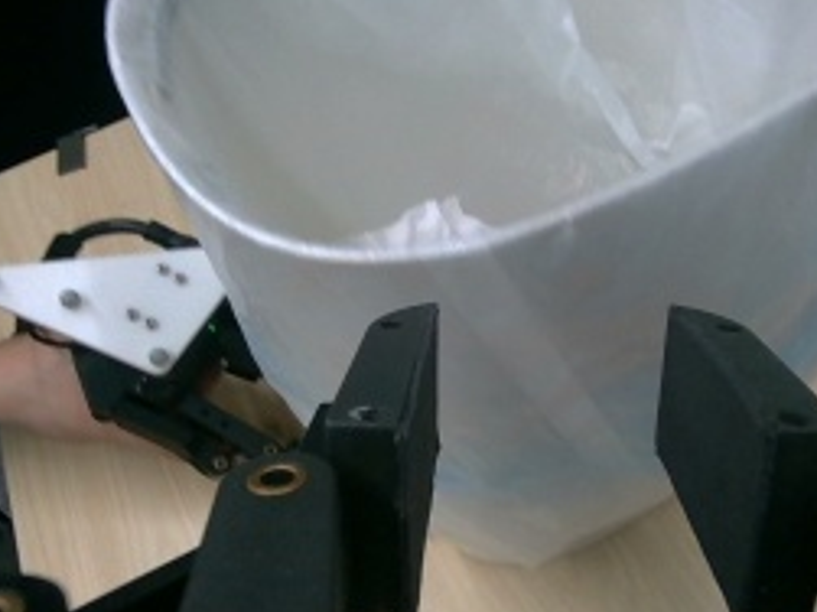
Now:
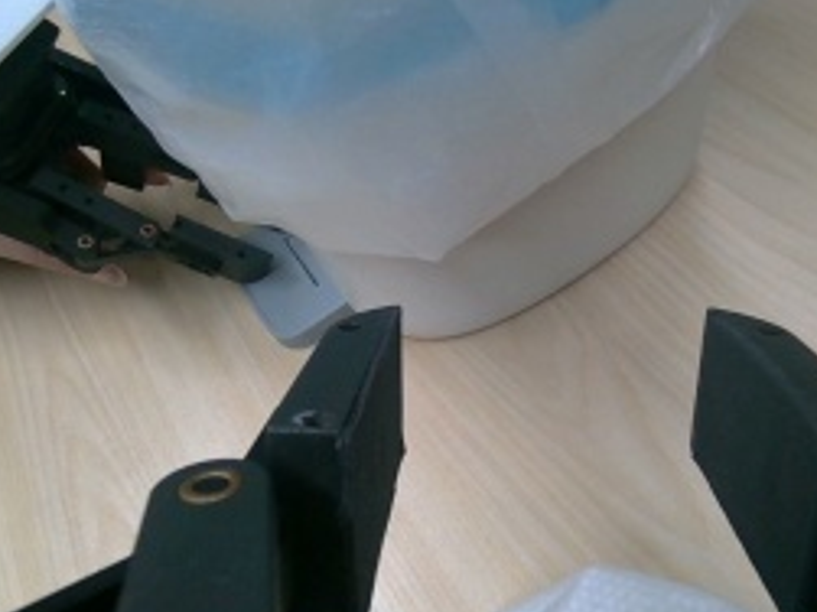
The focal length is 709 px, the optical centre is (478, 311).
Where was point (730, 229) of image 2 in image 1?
hidden
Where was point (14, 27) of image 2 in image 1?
[198, 318]
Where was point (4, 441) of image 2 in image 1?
hidden
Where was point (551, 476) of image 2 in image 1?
out of view
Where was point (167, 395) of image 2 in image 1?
hidden
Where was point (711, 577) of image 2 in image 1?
out of view
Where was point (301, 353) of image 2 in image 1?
hidden
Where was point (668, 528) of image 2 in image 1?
out of view
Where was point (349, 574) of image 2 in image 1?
on the gripper
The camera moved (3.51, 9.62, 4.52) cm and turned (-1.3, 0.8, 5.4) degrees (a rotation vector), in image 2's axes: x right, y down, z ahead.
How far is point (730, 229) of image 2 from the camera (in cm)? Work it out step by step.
Same point in image 1: hidden, so can't triangulate
Estimated depth ≈ 29.1 cm
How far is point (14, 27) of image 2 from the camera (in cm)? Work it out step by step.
Same point in image 1: (198, 318)
Lens distortion: small
Corrected for the turn = (198, 318) rotated by (1.3, -0.8, -5.4) degrees = (188, 329)
Disparity in y = 329 − 27 = 302 px
Pixels from centre = 329 − 311 = 18 px
Depth = (focal length × move down − pixels from centre × move ahead) / disparity = (709 × 9.62 − 18 × 4.52) / 302 = (6820.58 − 81.36) / 302 = 6739.22 / 302 = 22.3 cm
